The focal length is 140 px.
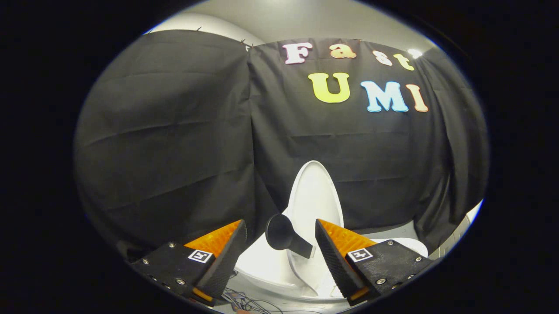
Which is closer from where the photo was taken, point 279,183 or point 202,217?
point 202,217

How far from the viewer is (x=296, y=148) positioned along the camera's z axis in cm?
102.3

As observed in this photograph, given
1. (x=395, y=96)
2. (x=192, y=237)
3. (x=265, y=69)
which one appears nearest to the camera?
(x=192, y=237)

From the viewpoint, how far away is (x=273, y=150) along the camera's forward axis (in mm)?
1030

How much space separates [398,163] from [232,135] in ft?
3.98

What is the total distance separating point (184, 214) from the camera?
53.5 centimetres

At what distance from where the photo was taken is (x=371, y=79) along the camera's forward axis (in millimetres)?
783

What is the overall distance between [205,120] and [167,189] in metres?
0.47

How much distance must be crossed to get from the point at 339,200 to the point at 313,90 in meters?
0.98

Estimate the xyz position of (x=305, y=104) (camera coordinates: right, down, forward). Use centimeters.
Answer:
(15.3, -48.9, 95.0)

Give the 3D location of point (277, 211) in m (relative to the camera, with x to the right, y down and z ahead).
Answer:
(-0.055, 0.489, 1.193)

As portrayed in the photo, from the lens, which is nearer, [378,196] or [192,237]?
[192,237]

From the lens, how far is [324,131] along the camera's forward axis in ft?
3.14

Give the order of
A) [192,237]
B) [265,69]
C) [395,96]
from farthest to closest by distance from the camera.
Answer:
[265,69], [395,96], [192,237]

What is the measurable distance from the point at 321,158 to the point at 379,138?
1.564 ft

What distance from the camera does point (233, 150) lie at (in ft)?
2.82

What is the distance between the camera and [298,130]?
100.1 cm

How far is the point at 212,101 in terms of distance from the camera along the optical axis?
27.93 inches

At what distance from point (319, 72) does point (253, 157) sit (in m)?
0.92

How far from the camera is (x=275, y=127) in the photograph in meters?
1.02

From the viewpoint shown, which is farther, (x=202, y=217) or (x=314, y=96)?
(x=314, y=96)

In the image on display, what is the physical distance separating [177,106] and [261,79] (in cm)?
69.7

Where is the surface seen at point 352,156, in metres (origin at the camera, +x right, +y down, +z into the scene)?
(0.482, -0.053, 0.938)
